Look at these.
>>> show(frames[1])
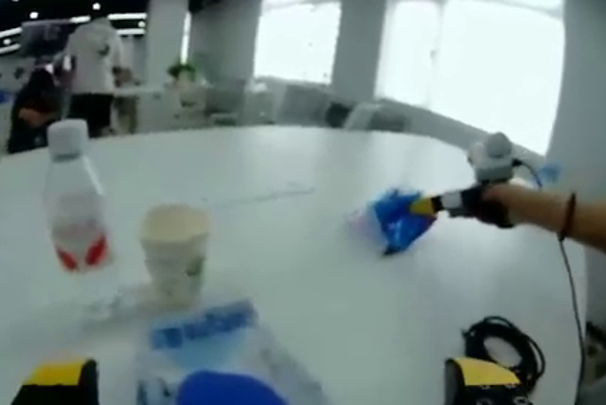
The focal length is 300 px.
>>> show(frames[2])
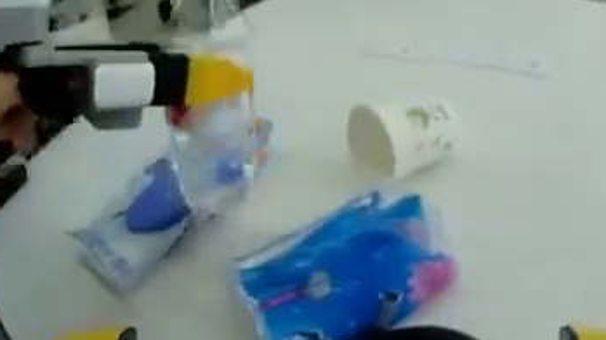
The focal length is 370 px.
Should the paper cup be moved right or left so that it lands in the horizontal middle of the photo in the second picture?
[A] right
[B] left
B
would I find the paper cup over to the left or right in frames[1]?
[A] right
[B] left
B
